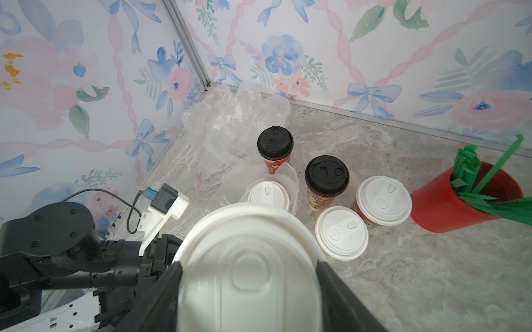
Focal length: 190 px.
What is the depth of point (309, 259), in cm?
8.8
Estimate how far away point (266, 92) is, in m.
0.792
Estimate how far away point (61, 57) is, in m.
0.453
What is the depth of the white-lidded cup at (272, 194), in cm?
39.9
